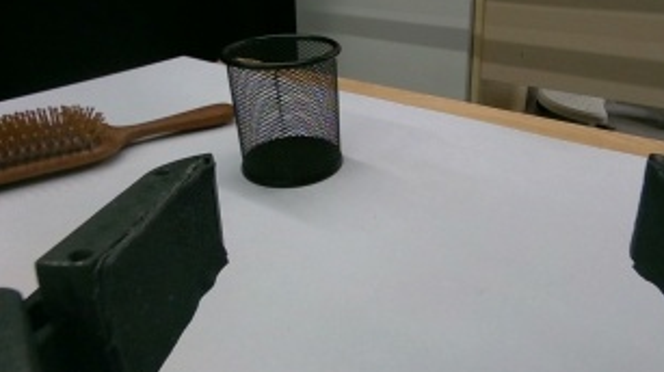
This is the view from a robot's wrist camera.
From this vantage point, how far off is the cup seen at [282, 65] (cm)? 31.3 cm.
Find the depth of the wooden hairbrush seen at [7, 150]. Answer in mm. 363 mm.
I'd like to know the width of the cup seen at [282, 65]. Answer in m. 0.075 m.
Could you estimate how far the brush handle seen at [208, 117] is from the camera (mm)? 458 mm.
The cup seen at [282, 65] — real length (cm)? 12.4 cm.
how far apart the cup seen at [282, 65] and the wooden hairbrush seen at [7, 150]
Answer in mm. 237 mm.
